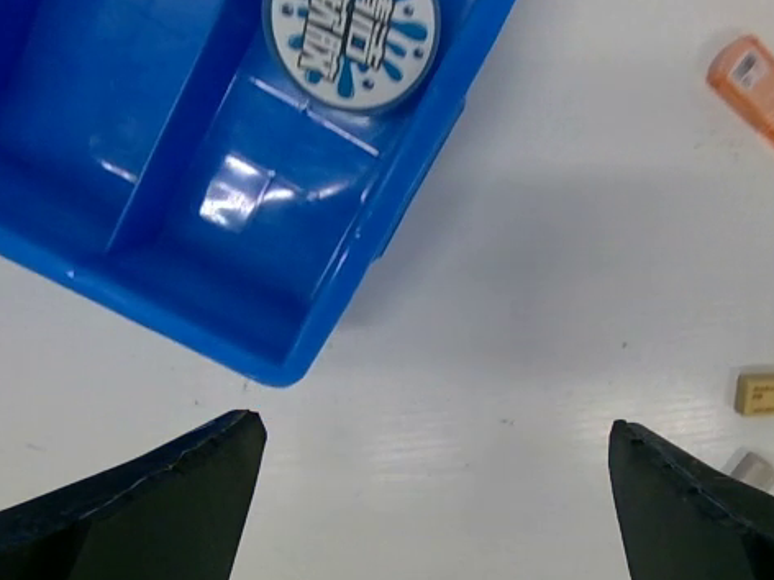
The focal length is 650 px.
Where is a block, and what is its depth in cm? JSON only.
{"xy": [764, 394], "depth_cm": 36.3}
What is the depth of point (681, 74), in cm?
31.8
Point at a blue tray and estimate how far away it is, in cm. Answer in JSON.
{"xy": [132, 143], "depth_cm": 29.8}
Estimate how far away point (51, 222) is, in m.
0.257
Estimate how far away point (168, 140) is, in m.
0.273
